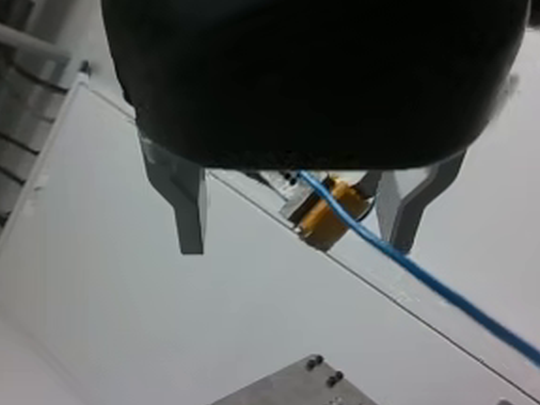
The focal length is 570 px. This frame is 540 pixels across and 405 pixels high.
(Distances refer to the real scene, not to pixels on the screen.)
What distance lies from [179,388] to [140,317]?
19.7 cm

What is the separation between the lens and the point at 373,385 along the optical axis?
1.13 m

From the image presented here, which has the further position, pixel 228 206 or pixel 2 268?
pixel 2 268

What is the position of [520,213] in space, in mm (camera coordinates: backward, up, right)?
(-1276, -25, 548)

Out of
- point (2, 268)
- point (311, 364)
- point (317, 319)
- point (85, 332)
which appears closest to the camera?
point (311, 364)

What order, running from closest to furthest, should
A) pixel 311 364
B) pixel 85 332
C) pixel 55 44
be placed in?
pixel 311 364
pixel 85 332
pixel 55 44

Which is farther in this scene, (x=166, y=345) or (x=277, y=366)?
(x=166, y=345)

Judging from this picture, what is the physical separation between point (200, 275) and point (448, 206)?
59.5cm

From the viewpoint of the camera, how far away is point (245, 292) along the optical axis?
1262 mm

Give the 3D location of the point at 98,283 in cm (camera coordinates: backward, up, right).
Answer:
(-144.4, -20.7, -43.7)

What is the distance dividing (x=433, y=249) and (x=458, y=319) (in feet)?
0.70

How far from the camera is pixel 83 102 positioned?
148.4 cm

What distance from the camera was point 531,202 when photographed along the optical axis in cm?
126.8

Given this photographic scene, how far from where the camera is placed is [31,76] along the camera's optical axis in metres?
1.79

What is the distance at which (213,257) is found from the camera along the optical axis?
1300mm

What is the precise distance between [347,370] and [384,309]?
0.15 m

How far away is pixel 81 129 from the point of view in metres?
1.48

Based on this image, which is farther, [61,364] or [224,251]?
[61,364]

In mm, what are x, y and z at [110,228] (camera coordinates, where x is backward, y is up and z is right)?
(-1435, -67, -405)

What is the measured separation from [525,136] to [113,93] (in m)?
1.00

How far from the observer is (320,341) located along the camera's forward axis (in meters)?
1.18

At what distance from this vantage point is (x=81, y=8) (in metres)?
1.84

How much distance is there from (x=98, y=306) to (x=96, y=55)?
0.82 meters
